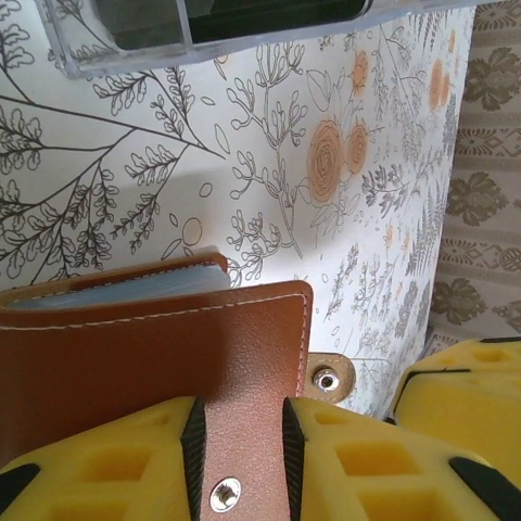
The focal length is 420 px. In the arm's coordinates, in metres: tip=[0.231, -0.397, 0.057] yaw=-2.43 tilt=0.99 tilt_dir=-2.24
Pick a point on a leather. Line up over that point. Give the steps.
Leather: pixel (72, 369)
Going straight down, the gripper lands at: (214, 403)
Gap right in the picture ~ -0.024 m
Gap up in the picture ~ 0.017 m
Picture right, in the arm's axes = (cos(yaw), sin(yaw)) = (cos(-2.43), sin(-2.43)) = (-0.757, -0.653)
Picture up, in the arm's axes = (-sin(yaw), cos(yaw)) = (0.653, -0.757)
Move = gap right * picture right + gap up * picture up = -0.024 * (-0.757, -0.653) + 0.017 * (0.653, -0.757) = (0.029, 0.003) m
New position = tip + move = (0.231, -0.397) + (0.029, 0.003) = (0.260, -0.394) m
Length of the move = sqrt(0.029**2 + 0.003**2) = 0.029 m
Lined up to begin with (within 0.02 m)? 0.029 >= 0.02, so no
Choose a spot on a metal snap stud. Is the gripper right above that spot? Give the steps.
Metal snap stud: pixel (226, 493)
Going straight down, the gripper lands at: (214, 403)
Gap right in the picture ~ 0.002 m
Gap up in the picture ~ -0.027 m
Picture right, in the arm's axes = (cos(yaw), sin(yaw)) = (cos(-2.43), sin(-2.43)) = (-0.757, -0.653)
Picture up, in the arm's axes = (-sin(yaw), cos(yaw)) = (0.653, -0.757)
Move = gap right * picture right + gap up * picture up = 0.002 * (-0.757, -0.653) + (-0.027) * (0.653, -0.757) = (-0.019, 0.019) m
New position = tip + move = (0.231, -0.397) + (-0.019, 0.019) = (0.212, -0.378) m
Length of the move = sqrt((-0.019)**2 + 0.019**2) = 0.027 m
Lined up (within 0.02 m)? 0.027 >= 0.02, so no
